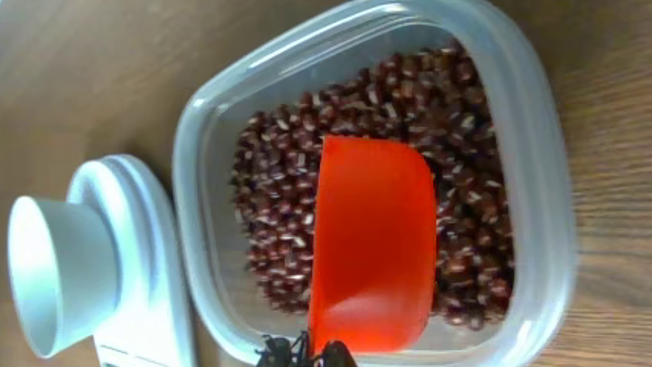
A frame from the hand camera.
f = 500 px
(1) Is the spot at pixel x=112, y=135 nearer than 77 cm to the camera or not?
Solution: yes
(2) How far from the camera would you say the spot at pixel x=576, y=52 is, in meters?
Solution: 0.172 m
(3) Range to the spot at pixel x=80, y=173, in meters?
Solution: 0.397 m
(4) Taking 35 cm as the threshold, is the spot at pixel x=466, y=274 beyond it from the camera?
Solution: no
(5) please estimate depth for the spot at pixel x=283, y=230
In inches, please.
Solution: 8.3 in
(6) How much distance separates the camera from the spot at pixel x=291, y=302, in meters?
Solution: 0.213 m
